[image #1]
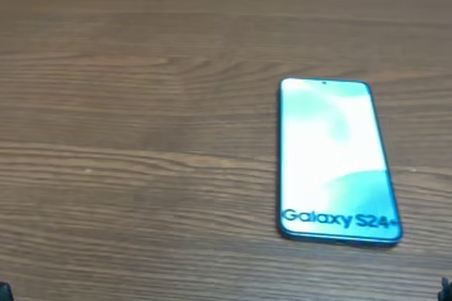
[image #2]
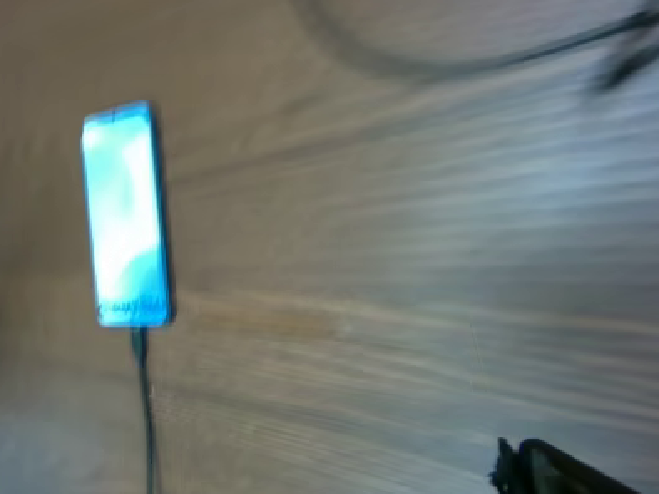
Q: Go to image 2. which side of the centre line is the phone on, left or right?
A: left
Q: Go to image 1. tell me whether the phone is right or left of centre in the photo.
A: right
